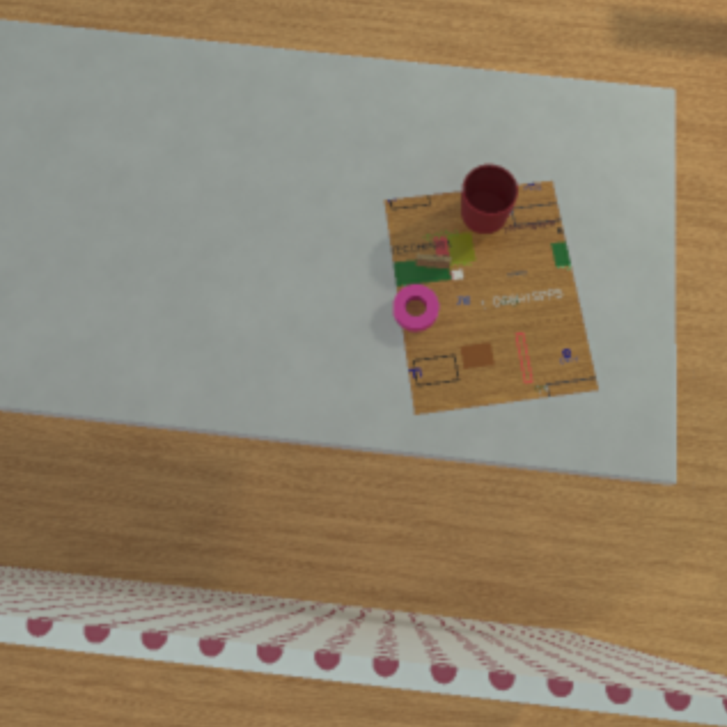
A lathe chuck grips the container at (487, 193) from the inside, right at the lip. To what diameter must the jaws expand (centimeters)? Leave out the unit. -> 7.7
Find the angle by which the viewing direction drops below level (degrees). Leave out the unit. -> 75
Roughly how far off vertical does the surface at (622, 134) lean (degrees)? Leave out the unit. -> 90
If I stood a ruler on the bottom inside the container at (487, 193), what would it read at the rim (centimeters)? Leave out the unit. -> 7.5
